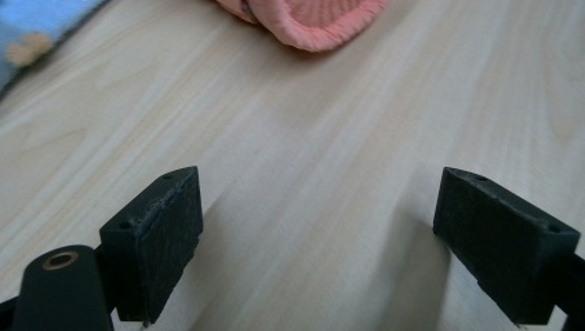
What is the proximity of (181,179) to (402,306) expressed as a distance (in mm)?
75

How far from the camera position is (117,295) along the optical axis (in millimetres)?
62

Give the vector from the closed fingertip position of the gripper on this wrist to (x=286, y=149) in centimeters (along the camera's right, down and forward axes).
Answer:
(-1.2, -1.4, 0.4)

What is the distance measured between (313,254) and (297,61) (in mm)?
89

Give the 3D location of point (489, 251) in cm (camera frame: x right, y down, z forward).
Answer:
(4.7, 2.1, 7.2)

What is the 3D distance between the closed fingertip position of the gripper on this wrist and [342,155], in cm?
1.6

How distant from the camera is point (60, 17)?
0.143 metres

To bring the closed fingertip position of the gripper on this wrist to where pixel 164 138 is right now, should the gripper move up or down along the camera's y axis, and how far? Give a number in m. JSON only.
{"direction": "up", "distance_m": 0.018}

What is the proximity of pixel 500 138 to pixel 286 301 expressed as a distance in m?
0.105

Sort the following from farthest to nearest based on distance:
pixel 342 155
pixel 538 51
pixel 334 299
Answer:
pixel 538 51 → pixel 342 155 → pixel 334 299

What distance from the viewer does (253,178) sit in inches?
4.39

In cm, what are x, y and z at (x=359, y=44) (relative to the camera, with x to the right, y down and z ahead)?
(3.3, -5.9, 14.6)

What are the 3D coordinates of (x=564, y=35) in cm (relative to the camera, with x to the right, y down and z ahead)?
(13.7, -6.6, 15.0)

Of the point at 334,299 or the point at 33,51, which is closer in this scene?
the point at 334,299

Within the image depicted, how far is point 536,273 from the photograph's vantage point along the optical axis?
6.0cm

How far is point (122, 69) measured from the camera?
0.451ft

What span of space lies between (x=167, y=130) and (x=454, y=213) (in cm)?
10.7

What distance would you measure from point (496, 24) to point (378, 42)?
6.5 centimetres

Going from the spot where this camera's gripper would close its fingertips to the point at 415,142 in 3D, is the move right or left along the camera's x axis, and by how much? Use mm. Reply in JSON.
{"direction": "right", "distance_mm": 40}

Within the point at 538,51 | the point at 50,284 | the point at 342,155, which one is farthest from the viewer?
the point at 538,51

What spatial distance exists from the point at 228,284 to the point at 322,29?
0.106 metres

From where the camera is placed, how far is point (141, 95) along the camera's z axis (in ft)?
0.426

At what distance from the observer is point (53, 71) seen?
137mm

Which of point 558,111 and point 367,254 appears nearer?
point 367,254

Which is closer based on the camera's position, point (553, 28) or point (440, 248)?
point (440, 248)

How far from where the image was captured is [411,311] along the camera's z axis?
0.297ft

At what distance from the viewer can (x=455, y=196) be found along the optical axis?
0.081m
